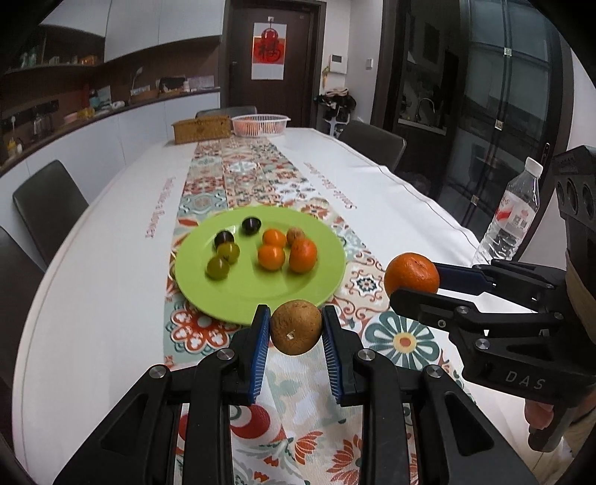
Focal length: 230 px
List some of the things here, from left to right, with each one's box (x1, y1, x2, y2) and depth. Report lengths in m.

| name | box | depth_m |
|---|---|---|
| brown woven basket | [172, 115, 231, 144] | 0.818 |
| green plate | [175, 206, 345, 325] | 0.243 |
| black chair | [196, 106, 257, 118] | 1.064 |
| green tomato | [206, 256, 229, 280] | 0.257 |
| green tomato | [217, 242, 240, 264] | 0.276 |
| white plastic basket | [232, 114, 290, 137] | 0.869 |
| dark purple tomato | [242, 217, 261, 235] | 0.328 |
| orange tomato | [257, 244, 286, 271] | 0.272 |
| orange tomato | [262, 228, 286, 248] | 0.294 |
| orange tomato | [289, 238, 317, 273] | 0.265 |
| black chair | [339, 121, 406, 173] | 0.695 |

